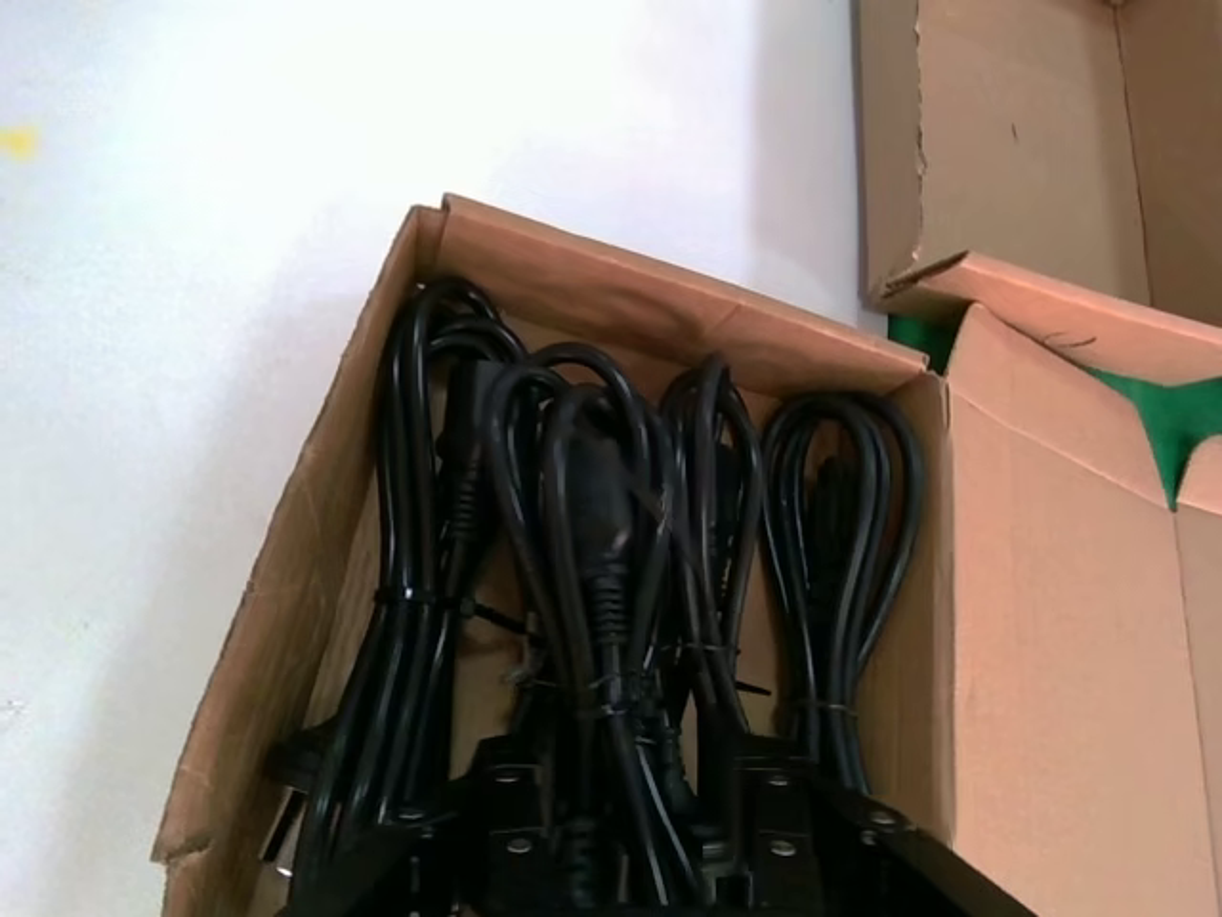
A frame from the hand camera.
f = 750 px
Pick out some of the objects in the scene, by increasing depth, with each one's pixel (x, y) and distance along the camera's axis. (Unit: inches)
1. black power cable: [388, 740], 7.6 in
2. brown cardboard box: [289, 648], 7.8 in
3. black power cable: [839, 551], 10.1 in
4. brown cardboard box: [1079, 627], 11.5 in
5. brown cardboard box: [1079, 142], 15.6 in

